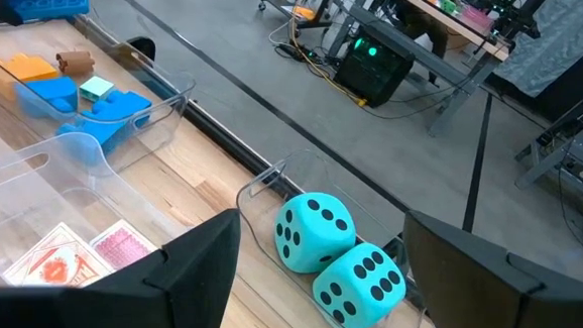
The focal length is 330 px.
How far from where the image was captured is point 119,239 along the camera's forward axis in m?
0.354

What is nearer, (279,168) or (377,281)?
(377,281)

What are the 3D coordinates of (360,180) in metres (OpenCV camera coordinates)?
(0.444, 0.105, 2.116)

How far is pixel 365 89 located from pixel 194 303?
2976mm

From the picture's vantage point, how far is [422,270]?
93 millimetres

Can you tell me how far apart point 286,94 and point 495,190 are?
1933 millimetres

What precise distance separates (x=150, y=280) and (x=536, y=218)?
336.7 centimetres

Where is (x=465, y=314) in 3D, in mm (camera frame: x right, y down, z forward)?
(40, 34, 74)

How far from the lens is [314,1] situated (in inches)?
138.58

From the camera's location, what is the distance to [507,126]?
4.059 m

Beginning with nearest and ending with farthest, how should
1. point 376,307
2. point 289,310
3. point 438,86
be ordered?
1. point 376,307
2. point 289,310
3. point 438,86

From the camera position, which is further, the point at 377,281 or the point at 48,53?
the point at 48,53

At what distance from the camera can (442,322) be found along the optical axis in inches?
3.30

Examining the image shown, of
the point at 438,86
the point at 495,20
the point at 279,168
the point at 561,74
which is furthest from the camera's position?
the point at 561,74

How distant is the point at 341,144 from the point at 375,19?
4.086 ft

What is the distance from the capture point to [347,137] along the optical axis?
240.9cm

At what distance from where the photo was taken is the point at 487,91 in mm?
4805

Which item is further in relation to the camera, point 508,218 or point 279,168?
point 508,218

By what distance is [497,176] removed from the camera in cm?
296.1

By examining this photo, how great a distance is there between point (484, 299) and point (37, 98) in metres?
0.501

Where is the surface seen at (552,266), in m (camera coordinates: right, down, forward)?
(1.844, 0.728, 2.292)

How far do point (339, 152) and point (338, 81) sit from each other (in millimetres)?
1006

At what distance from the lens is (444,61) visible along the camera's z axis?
2699 mm
